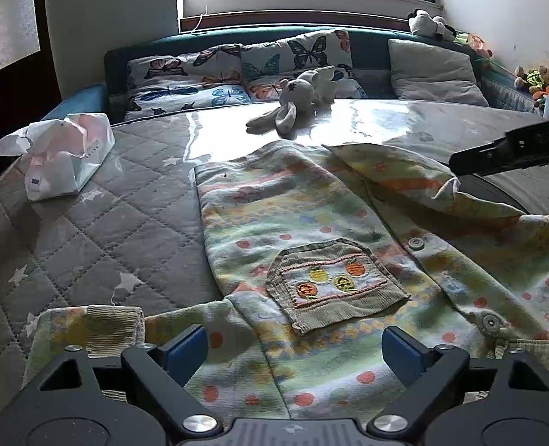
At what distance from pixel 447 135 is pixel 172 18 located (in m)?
1.692

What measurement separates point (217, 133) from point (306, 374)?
0.346 metres

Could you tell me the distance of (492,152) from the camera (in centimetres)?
19.7

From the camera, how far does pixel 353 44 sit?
1607 mm

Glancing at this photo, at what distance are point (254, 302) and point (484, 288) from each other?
157mm

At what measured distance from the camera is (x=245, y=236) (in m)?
0.247

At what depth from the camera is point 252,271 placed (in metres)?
0.217

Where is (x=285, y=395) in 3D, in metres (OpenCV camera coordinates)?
(0.004, 0.087, 0.149)

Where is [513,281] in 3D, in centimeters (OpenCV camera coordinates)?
(18.9, 4.3, 20.5)

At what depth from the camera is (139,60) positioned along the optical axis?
4.714 feet

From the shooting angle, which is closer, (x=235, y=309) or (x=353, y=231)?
(x=235, y=309)

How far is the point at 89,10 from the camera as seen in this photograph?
1.320 metres

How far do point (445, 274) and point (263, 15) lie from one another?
2039 mm

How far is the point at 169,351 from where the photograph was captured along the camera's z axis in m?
0.105

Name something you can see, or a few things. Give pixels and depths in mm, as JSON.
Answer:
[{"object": "grey cushion", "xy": [434, 73], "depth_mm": 1627}, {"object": "grey quilted bed cover", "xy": [87, 232], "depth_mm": 272}, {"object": "plush rabbit", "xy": [299, 99], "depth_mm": 461}, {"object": "corduroy pocket", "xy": [336, 280], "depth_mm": 216}, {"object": "small patterned jacket", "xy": [338, 241], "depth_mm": 248}, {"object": "white tissue pack", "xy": [69, 156], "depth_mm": 306}]

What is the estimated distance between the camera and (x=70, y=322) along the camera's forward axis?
162 millimetres

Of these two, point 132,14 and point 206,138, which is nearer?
point 206,138

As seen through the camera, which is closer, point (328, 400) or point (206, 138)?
point (328, 400)
